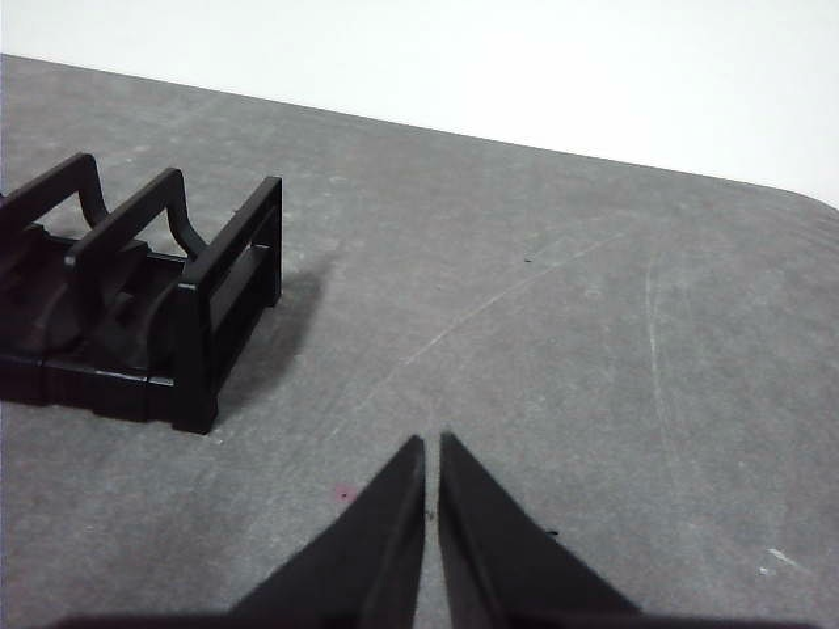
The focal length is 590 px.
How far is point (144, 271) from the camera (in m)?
0.338
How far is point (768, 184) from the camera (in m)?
0.691
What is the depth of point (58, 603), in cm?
19.8
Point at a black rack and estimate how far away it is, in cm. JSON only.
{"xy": [118, 328], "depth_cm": 26.0}
